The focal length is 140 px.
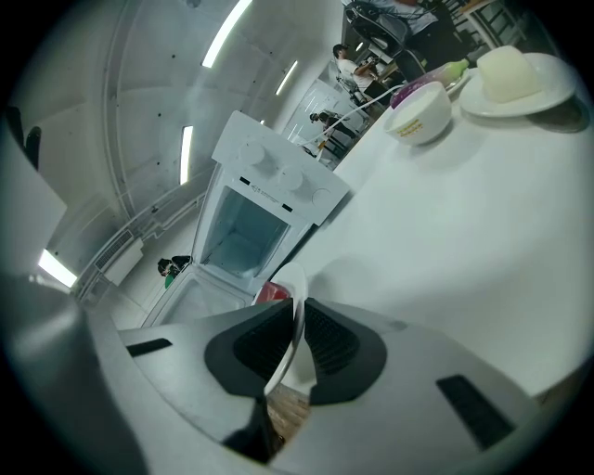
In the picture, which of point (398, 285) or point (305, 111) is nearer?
point (398, 285)

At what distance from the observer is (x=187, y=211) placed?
10.045 ft

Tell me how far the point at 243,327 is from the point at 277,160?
8.60 inches

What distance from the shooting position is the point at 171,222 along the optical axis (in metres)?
2.544

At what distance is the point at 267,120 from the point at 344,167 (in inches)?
229.06

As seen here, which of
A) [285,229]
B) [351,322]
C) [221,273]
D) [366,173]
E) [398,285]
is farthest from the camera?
[221,273]

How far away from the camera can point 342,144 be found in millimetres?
3750

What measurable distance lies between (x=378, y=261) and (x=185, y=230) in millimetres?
4002

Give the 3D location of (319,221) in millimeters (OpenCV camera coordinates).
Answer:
(39, -18, 260)

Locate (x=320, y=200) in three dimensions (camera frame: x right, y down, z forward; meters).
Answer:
(0.038, -0.053, 0.240)

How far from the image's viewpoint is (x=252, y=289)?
410 mm

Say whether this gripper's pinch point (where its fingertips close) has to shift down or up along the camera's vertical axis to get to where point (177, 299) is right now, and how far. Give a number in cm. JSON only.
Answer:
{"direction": "down", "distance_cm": 12.6}

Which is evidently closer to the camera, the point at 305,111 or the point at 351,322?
the point at 351,322

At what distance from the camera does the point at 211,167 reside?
3.937 m

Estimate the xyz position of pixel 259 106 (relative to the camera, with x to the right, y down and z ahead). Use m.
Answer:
(-1.405, -4.458, 3.893)

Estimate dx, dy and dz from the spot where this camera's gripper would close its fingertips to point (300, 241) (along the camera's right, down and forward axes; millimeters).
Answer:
(11, -27, 230)

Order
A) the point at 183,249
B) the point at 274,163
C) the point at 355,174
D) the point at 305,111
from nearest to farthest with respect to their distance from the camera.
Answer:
the point at 274,163
the point at 355,174
the point at 183,249
the point at 305,111

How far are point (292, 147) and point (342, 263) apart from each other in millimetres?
183

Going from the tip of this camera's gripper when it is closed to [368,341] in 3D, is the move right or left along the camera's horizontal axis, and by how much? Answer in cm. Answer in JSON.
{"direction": "right", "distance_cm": 3.9}

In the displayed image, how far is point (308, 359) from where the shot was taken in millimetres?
118

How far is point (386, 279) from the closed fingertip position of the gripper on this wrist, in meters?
0.082

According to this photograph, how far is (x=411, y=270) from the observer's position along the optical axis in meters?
0.086

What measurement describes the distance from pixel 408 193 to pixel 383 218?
39 millimetres

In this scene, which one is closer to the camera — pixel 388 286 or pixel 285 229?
pixel 388 286

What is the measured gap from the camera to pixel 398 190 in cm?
14.2

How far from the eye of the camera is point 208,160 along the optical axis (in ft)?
11.904

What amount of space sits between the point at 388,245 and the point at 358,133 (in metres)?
4.839
